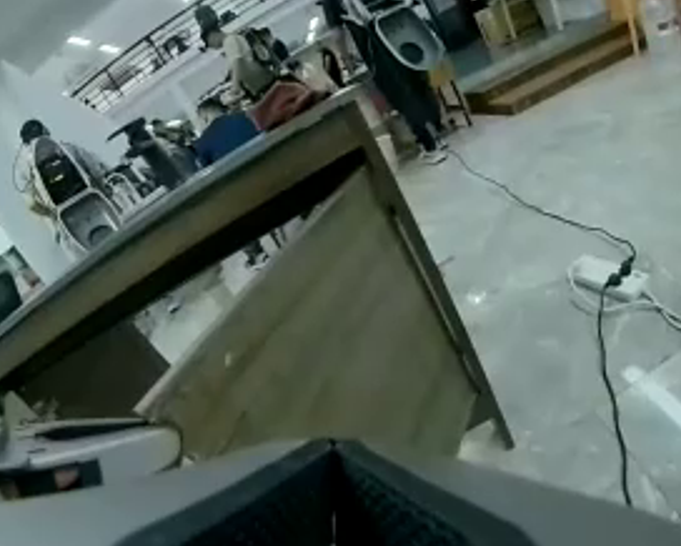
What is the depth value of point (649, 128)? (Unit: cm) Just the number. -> 141.6
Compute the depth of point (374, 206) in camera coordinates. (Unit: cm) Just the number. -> 46.7
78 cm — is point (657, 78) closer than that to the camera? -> No.
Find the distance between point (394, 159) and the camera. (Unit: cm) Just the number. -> 275.7
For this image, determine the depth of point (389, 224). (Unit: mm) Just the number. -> 489
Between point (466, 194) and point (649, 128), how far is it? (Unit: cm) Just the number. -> 95.7
